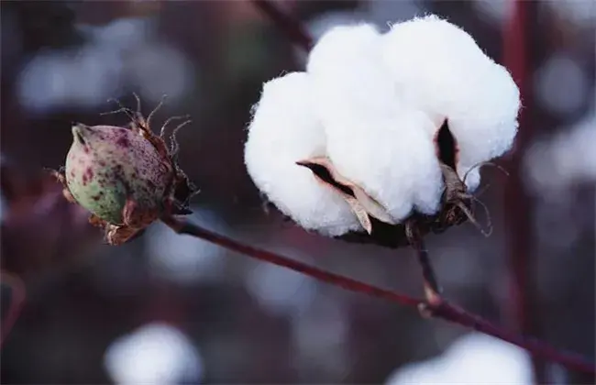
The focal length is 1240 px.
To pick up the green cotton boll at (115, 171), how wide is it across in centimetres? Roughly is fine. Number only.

3

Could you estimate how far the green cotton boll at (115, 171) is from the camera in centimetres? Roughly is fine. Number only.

37

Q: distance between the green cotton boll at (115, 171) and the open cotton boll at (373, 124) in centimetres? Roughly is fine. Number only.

8

